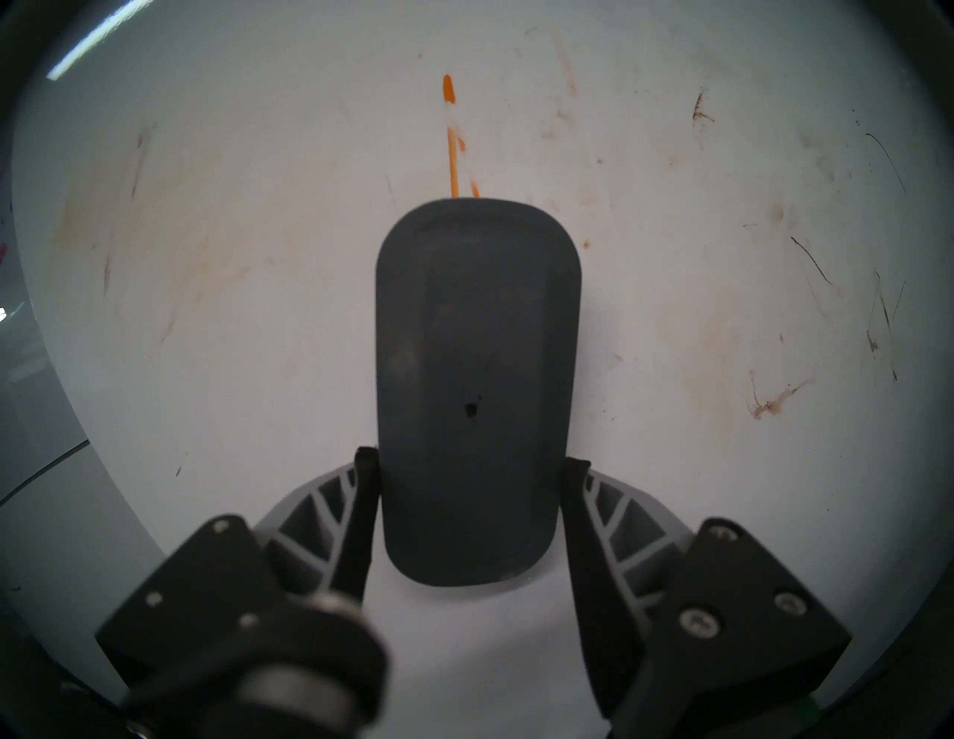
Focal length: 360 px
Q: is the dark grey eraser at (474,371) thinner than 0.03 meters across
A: no
